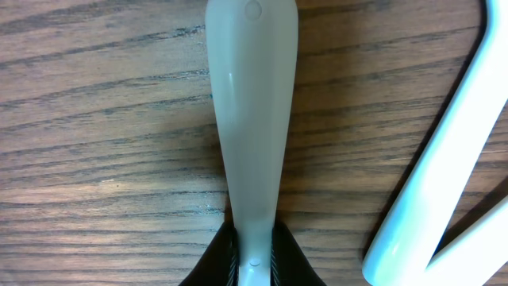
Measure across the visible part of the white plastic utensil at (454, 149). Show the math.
True span ≈ 1.4 cm
Endpoints: (431, 138), (476, 160)
Span in pixels = √((476 − 431)² + (160 − 138)²) = 50 px
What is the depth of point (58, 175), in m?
0.088
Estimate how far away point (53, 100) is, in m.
0.076
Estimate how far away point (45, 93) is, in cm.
7.5
